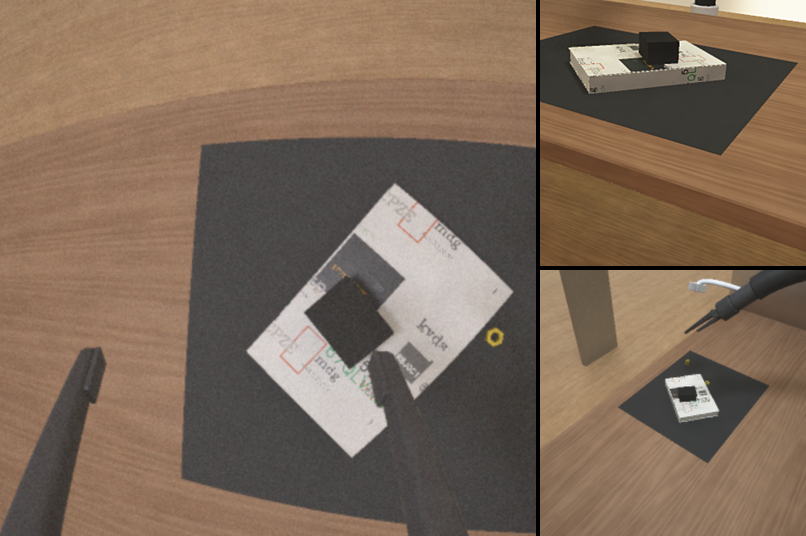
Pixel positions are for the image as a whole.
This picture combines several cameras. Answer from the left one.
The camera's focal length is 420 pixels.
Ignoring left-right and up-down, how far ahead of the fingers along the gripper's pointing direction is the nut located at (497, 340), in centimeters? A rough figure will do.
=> 16cm more.
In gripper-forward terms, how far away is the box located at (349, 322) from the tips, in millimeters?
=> 175mm in the pointing direction.
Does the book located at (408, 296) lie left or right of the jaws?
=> Right.
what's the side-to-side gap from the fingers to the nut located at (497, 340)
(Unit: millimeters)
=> I'd say 259mm right.
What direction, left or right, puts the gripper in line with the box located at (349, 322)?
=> Should be right.
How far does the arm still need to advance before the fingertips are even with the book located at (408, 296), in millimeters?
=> Still 201mm.
